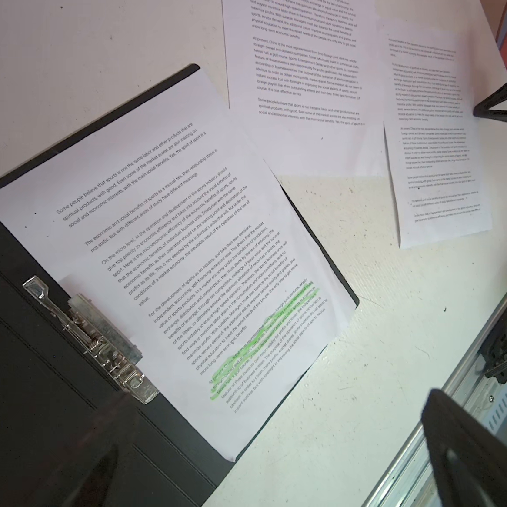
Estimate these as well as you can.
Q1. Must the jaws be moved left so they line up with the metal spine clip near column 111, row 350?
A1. yes

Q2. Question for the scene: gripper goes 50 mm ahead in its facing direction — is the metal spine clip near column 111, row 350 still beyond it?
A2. yes

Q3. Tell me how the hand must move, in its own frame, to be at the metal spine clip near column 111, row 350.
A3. left: 134 mm, down: 95 mm and forward: 122 mm

